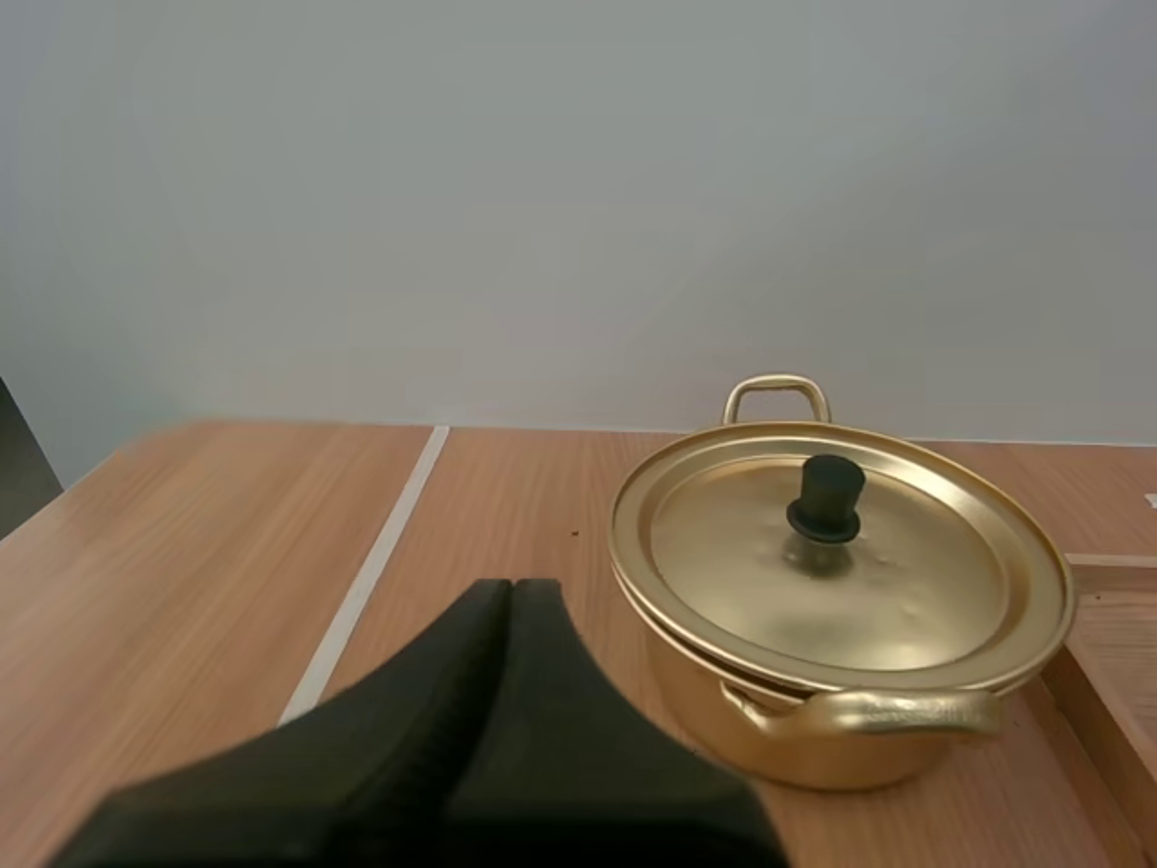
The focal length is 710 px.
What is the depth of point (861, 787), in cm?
25.3
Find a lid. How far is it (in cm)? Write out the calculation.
Location: (874, 568)
Opposite edges: (651, 457), (1030, 672)
Size in pixels = √((1030 − 651)² + (672 − 457)²) = 436 px
True size ≈ 16.9 cm
Depth = focal length × true size ÷ size in pixels = 710 × 16.9 ÷ 436 = 27.5 cm
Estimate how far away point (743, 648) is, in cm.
22.2
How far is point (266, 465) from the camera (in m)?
0.464
